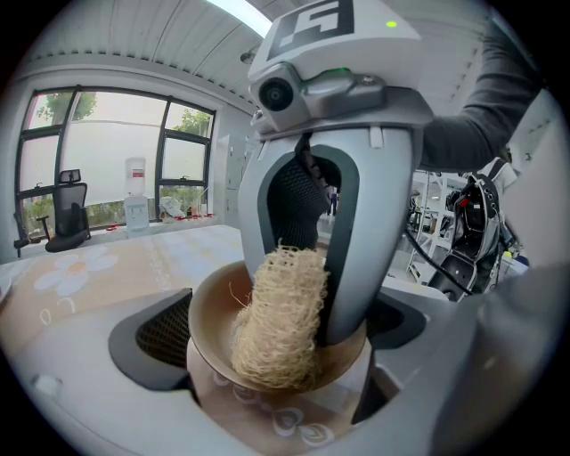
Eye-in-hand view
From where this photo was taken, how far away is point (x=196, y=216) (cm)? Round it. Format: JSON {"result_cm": 209}
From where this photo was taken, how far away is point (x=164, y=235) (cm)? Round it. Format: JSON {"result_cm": 29}
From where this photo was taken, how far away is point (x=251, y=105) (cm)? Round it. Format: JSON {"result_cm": 228}
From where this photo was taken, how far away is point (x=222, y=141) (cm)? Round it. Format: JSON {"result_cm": 198}
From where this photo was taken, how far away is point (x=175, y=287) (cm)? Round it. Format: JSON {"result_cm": 14}
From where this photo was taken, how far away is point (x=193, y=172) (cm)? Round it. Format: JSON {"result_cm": 214}
